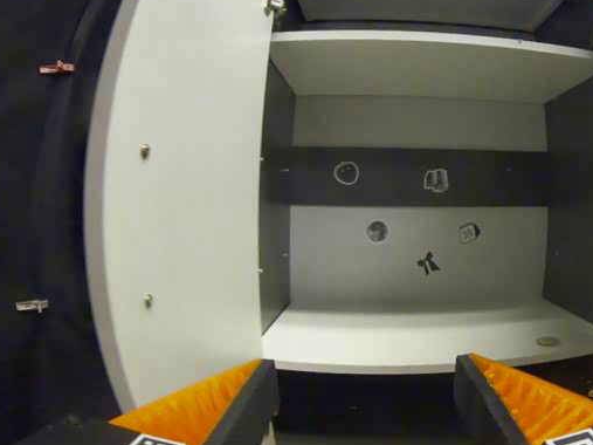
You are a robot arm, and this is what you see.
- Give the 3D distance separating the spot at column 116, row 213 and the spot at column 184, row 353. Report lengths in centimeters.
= 13
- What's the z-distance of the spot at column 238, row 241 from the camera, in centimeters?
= 38
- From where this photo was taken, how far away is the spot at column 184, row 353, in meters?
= 0.26
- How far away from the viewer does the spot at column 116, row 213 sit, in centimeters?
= 19
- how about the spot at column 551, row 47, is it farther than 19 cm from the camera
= yes
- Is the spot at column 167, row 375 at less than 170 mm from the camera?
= no
